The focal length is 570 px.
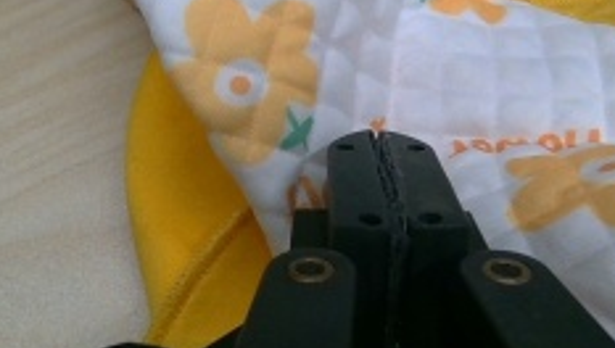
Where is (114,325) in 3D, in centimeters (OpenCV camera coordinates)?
(-3.6, 2.8, 10.9)

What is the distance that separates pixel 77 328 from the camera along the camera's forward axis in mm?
109

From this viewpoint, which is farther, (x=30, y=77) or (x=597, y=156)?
(x=30, y=77)

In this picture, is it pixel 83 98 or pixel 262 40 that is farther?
pixel 83 98

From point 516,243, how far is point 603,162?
0.77 inches

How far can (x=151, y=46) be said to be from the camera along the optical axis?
0.14 metres

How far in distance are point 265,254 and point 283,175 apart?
14 mm

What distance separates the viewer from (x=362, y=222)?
0.259 ft

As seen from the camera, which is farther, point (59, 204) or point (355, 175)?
point (59, 204)

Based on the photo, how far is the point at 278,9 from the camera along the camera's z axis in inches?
3.73

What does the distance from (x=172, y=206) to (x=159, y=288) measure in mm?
14

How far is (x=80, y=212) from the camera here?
0.12m

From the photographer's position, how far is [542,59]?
0.11 m

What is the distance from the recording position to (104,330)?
0.359 ft

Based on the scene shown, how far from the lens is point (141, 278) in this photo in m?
0.11

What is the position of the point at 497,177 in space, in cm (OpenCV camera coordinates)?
(3.2, 0.1, 9.5)

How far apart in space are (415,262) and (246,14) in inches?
1.88

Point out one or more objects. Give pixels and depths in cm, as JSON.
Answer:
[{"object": "yellow webbing strap", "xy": [611, 17], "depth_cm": 11.5}]
